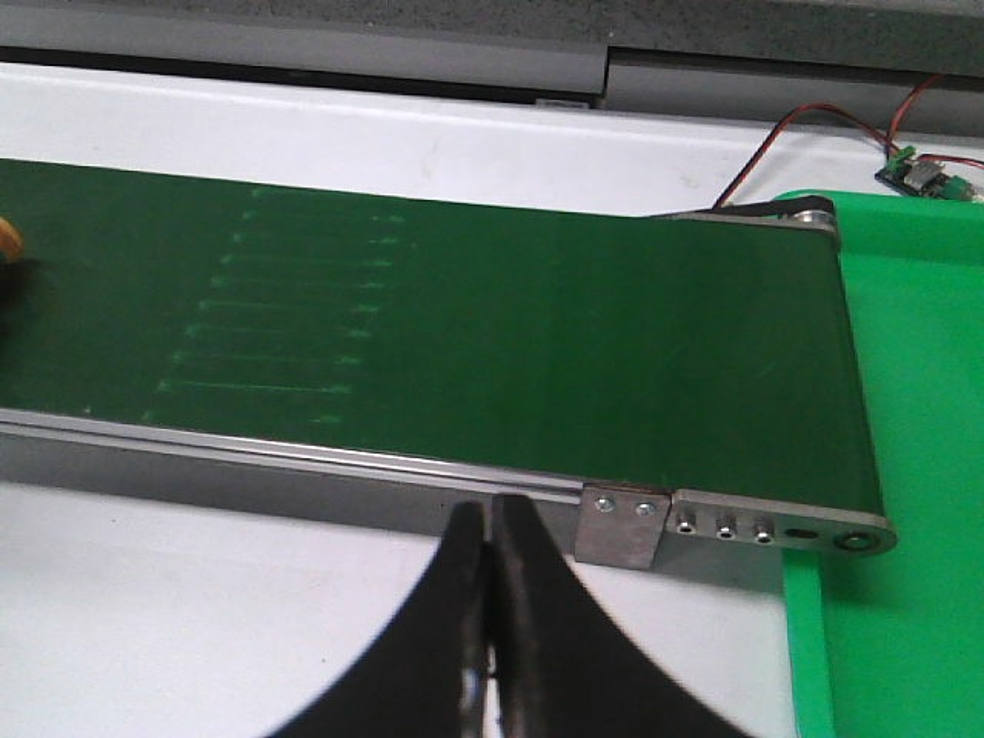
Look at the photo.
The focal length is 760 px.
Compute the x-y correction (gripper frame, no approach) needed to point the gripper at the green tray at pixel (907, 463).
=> right by 7.6 in / down by 4.1 in
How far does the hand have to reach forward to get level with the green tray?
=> 8.7 in
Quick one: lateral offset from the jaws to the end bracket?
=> right by 2.0 in
